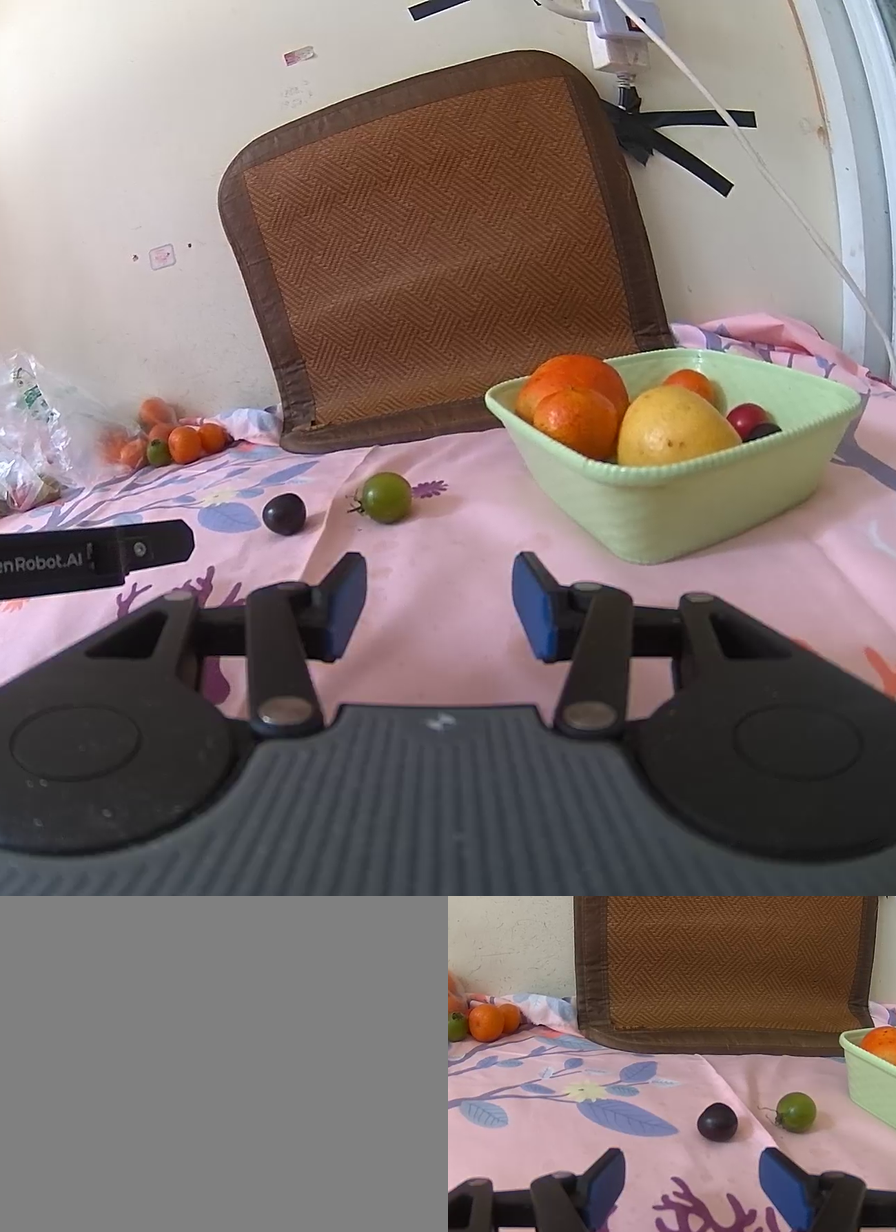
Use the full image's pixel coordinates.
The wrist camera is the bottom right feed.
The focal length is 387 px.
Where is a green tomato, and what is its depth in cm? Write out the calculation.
Pixel: (797, 1112)
Edges: (789, 1132), (802, 1093)
Size in pixels = √((802 - 789)² + (1132 - 1093)²) = 41 px
True size ≈ 2.9 cm
Depth = focal length × true size / size in pixels = 387 × 2.9 / 41 = 27.4 cm
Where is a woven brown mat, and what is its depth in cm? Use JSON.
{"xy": [730, 913], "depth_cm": 42.0}
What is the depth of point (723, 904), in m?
0.415
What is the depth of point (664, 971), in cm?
43.8
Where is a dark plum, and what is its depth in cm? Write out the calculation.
Pixel: (718, 1121)
Edges: (704, 1138), (732, 1109)
Size in pixels = √((732 - 704)² + (1138 - 1109)²) = 40 px
True size ≈ 2.6 cm
Depth = focal length × true size / size in pixels = 387 × 2.6 / 40 = 25.2 cm
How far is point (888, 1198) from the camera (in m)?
0.091
